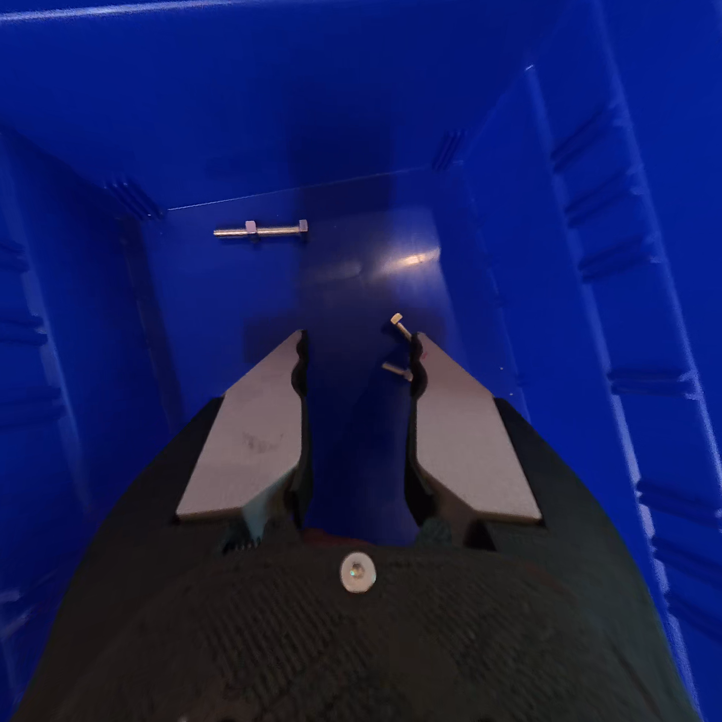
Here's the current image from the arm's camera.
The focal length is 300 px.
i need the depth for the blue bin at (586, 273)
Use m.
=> 0.122 m
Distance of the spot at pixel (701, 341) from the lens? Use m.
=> 0.095 m
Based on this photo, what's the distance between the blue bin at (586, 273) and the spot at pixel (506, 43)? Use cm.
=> 9.1 cm
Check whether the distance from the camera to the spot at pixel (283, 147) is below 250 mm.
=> yes
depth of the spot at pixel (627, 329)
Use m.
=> 0.114 m
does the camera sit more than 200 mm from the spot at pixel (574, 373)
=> no
